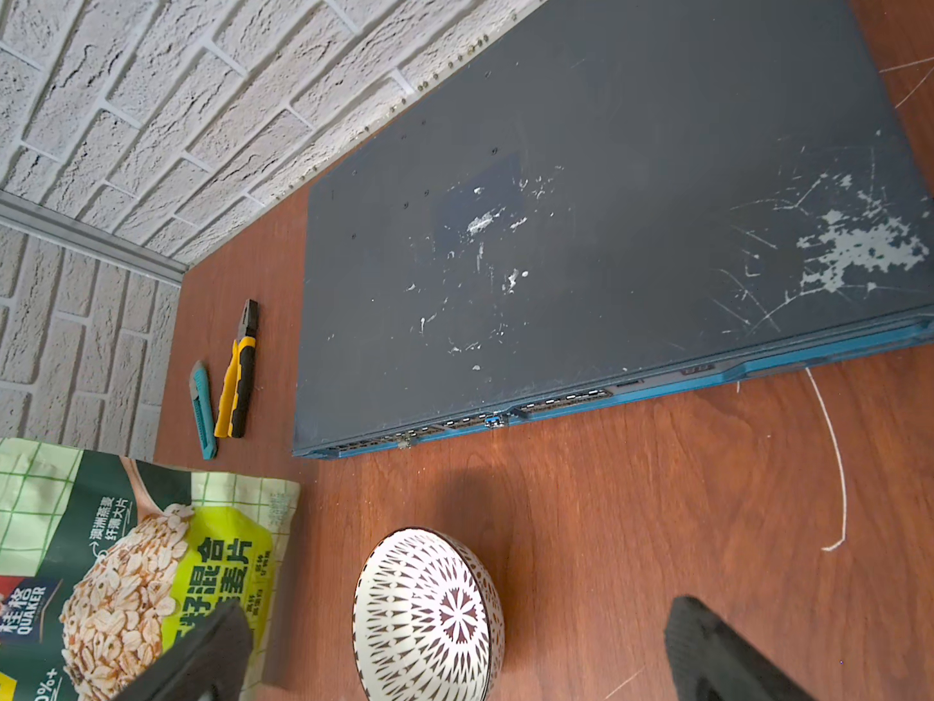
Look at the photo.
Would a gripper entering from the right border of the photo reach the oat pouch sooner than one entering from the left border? No
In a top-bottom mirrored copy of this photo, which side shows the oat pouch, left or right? Left
